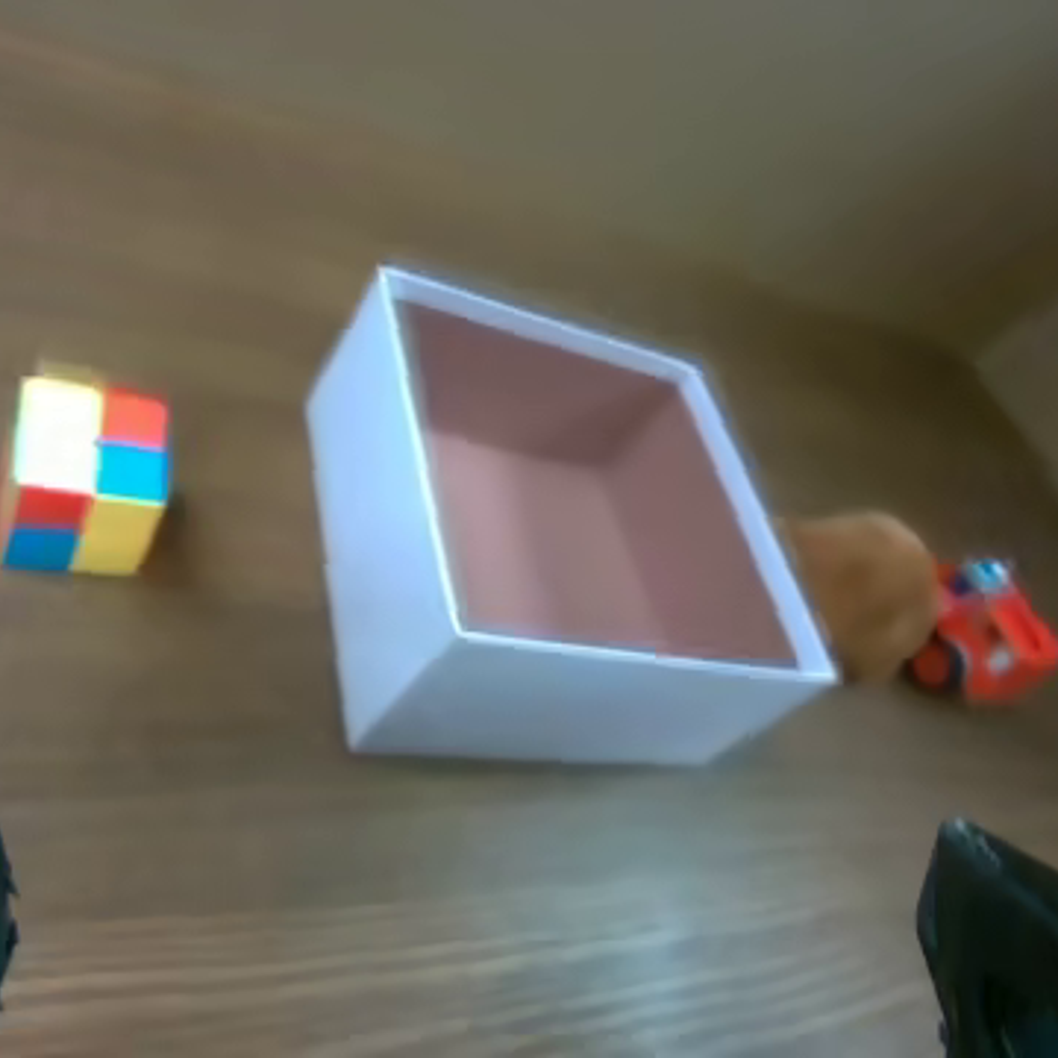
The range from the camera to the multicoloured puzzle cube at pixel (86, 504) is 0.330 meters.
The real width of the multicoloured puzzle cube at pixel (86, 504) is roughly 0.051 meters.
